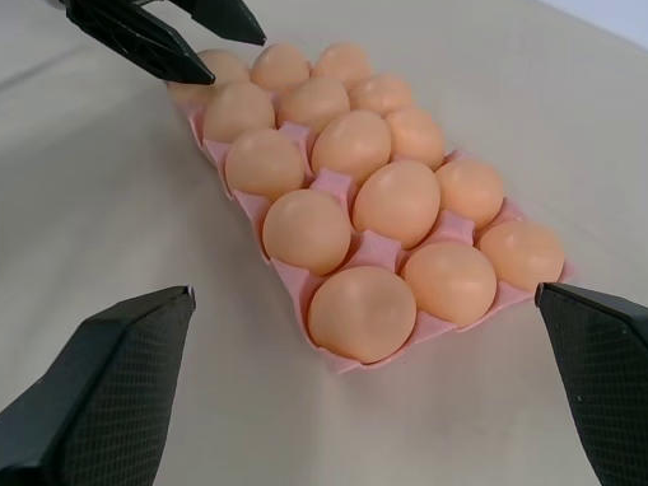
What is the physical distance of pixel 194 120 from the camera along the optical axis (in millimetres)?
288

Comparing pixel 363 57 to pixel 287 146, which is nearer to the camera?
pixel 287 146

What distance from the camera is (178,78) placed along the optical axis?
274 mm

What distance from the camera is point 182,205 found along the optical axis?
0.29 metres

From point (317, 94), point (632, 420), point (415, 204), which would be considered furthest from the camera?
point (317, 94)

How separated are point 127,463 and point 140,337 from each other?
1.8 centimetres

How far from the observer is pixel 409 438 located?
0.20 meters

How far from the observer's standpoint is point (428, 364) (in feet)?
0.74

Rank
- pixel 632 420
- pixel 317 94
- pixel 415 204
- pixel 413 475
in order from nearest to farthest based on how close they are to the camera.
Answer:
pixel 632 420 < pixel 413 475 < pixel 415 204 < pixel 317 94

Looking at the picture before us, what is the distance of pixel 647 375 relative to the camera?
6.5cm

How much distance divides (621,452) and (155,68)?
269 mm

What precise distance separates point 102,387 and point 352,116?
0.737ft

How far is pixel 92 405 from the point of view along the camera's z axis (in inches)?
2.43

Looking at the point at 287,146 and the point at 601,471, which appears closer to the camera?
the point at 601,471

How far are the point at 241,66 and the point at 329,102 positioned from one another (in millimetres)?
69

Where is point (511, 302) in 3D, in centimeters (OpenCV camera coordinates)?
(8.1, 2.6, 21.4)

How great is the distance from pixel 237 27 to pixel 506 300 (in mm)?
238

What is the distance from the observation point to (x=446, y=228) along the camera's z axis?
23.8 centimetres

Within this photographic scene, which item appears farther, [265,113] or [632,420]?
[265,113]

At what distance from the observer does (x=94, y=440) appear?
62mm

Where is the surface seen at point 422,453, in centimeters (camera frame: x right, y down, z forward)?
(3.9, 8.4, 19.5)

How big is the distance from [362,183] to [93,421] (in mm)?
209

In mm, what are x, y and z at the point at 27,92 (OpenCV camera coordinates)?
(-205, -104, 356)
